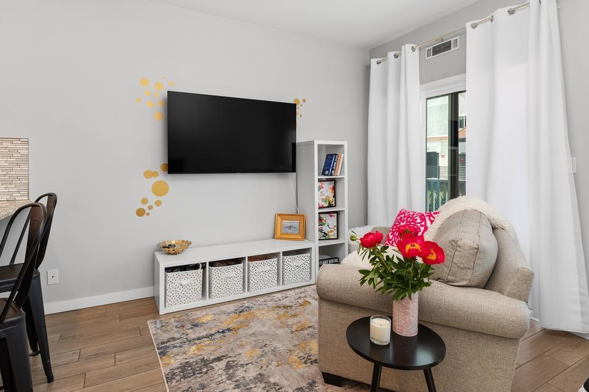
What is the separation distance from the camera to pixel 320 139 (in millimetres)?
4038

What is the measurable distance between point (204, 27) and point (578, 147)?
3207 millimetres

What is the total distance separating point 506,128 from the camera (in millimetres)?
2766

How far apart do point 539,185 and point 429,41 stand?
176 cm

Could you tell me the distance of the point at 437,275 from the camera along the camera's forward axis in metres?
1.69

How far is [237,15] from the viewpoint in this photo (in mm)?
3359

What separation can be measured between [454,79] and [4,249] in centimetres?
401

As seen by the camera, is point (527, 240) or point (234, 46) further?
point (234, 46)

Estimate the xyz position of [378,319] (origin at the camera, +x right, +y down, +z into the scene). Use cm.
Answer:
(34, 50, 146)

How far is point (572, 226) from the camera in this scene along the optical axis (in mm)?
2420

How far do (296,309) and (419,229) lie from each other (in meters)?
1.19

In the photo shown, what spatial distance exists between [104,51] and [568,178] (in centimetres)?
365

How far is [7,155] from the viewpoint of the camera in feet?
8.80

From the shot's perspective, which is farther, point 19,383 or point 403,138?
point 403,138

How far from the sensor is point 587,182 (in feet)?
7.91

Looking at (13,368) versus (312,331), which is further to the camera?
(312,331)

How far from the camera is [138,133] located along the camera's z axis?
123 inches

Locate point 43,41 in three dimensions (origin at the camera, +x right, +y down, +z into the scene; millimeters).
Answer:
(-1916, -1184, 2752)

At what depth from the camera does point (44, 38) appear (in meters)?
2.76

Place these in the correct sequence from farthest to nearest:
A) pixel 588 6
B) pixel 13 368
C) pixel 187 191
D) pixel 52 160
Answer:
pixel 187 191 → pixel 52 160 → pixel 588 6 → pixel 13 368

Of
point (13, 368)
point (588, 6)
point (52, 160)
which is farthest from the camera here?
point (52, 160)

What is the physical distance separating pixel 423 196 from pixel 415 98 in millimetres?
1003

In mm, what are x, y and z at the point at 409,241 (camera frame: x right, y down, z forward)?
(450, 179, 1406)
